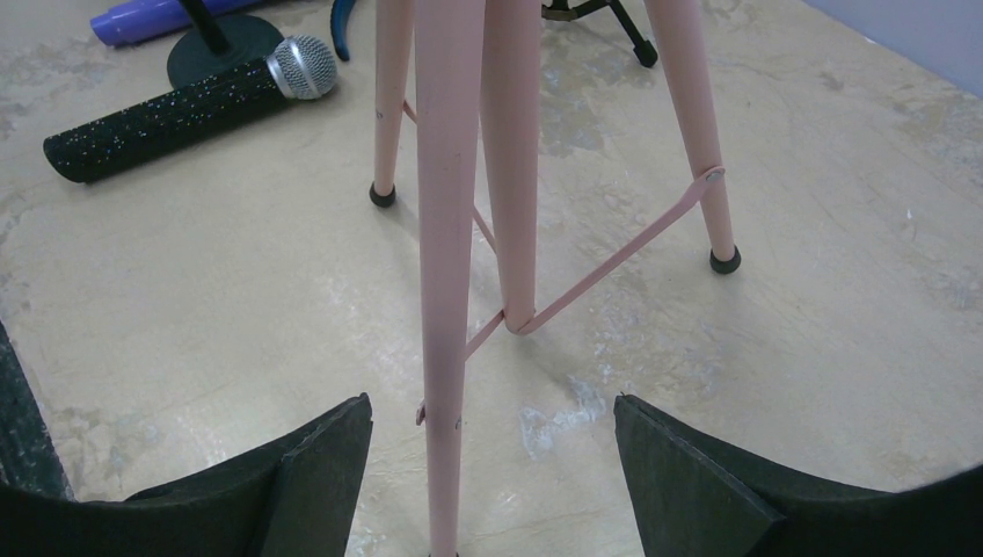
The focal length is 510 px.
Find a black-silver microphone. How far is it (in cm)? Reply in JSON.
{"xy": [213, 105], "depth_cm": 40.7}
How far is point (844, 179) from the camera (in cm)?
38.3
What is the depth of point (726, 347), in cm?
33.1
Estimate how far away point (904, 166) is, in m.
0.385
